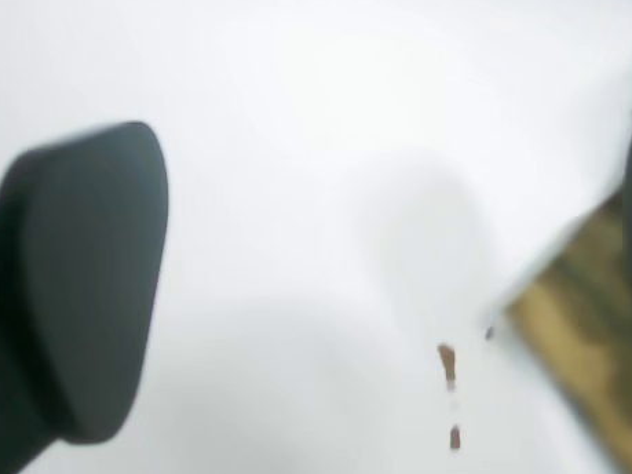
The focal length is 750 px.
Report the point-to-point distance between pixel (160, 35) and pixel (109, 469).
Options: 206 mm | 118 mm | 357 mm
=> 118 mm
If you measured straight from pixel (105, 451) to pixel (550, 69) with a ruler, what would you get?
Options: 41 mm | 142 mm | 22 mm | 77 mm
=> 142 mm
Relative to pixel (109, 469), how far back does pixel (99, 70) sit?
Options: 43 mm | 82 mm | 158 mm | 22 mm
=> 43 mm
dist pixel (631, 13) to pixel (402, 445)?
Options: 124 mm | 547 mm | 1148 mm | 260 mm
=> 124 mm
depth from camera for pixel (160, 35)
Options: 221 mm | 411 mm
=> 221 mm
what depth is pixel (105, 451) at
Options: 312 mm | 538 mm | 928 mm | 181 mm
=> 181 mm
how far away is pixel (550, 69) from the camera in this shot
Options: 117 mm | 187 mm
=> 187 mm
